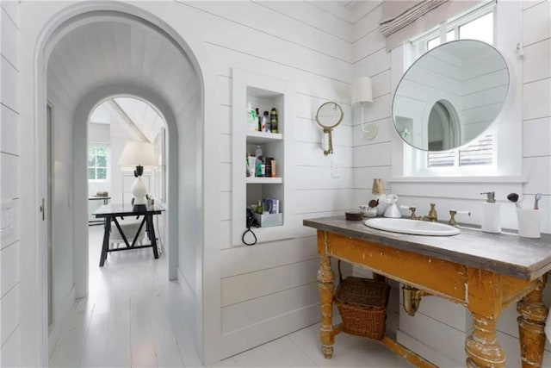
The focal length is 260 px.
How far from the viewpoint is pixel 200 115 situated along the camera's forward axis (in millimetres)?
1736

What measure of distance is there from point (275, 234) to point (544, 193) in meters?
1.47

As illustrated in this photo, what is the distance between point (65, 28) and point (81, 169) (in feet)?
5.27

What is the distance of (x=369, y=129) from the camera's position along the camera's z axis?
2080 millimetres

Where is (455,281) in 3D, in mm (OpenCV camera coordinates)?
(704, 381, 1002)

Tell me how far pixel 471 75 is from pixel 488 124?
0.32 meters

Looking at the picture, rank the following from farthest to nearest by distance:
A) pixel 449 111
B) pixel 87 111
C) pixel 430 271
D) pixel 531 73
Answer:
1. pixel 87 111
2. pixel 449 111
3. pixel 531 73
4. pixel 430 271

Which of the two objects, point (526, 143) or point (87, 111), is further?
point (87, 111)

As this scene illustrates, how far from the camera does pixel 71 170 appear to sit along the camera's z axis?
7.94 ft

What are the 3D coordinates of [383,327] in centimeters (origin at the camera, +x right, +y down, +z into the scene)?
(67, 89, 157)

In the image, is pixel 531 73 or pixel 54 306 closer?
pixel 531 73

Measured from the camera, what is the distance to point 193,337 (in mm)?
1902

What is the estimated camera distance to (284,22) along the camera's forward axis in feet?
6.14

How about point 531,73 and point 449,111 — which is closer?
point 531,73

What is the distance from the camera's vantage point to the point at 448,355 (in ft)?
4.78

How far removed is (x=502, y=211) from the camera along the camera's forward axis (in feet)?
4.55

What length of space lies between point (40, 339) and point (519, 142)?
2.51 meters

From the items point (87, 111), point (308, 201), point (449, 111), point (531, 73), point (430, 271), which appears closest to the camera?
point (430, 271)

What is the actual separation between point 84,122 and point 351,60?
2.64 m

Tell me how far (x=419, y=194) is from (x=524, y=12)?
1089 millimetres

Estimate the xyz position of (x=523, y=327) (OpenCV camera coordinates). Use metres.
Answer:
(1.15, 0.66, 1.19)

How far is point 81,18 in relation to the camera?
135 cm

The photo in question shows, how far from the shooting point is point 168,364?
5.28ft
